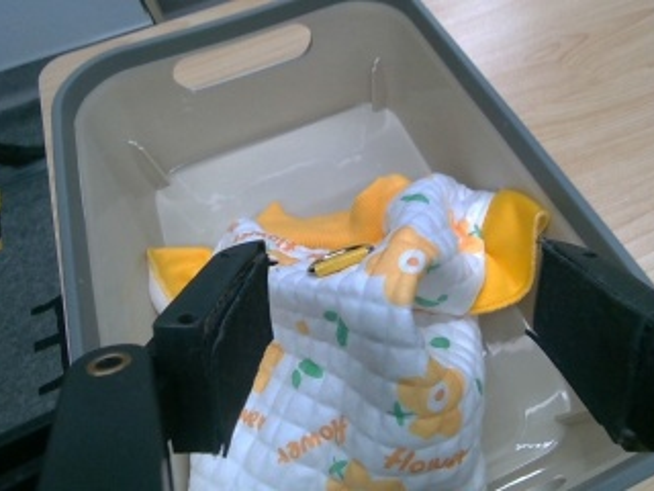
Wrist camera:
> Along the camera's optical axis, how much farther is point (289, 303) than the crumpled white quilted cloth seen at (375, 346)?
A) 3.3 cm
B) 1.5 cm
A)
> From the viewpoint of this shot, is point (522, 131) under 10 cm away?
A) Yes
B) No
B)
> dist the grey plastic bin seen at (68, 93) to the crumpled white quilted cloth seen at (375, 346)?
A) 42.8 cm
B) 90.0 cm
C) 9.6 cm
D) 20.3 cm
D)
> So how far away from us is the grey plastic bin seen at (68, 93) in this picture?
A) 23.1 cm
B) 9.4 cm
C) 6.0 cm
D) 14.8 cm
A)
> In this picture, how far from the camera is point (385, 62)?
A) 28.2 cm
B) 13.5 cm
A)
